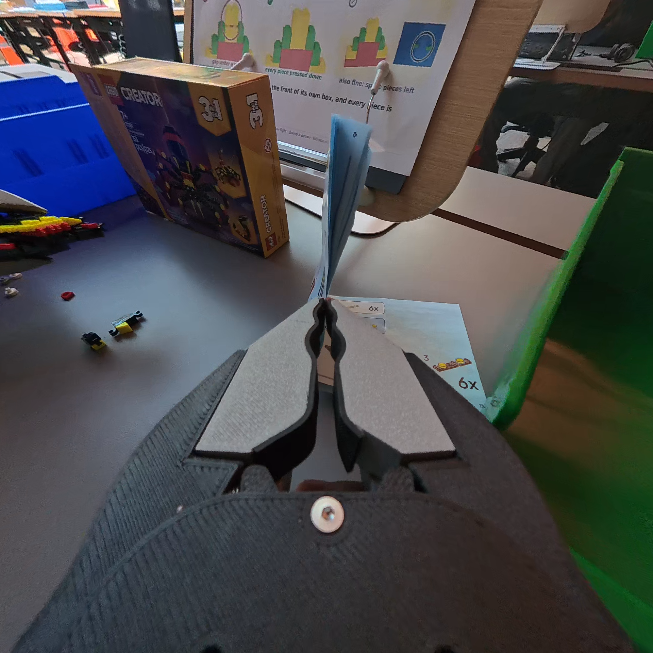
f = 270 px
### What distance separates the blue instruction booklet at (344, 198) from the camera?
I'd estimate 12 centimetres.

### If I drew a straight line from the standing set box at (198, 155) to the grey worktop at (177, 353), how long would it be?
Around 17 centimetres.

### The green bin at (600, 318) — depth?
Its depth is about 24 centimetres.

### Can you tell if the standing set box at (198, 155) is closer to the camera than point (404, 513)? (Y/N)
N

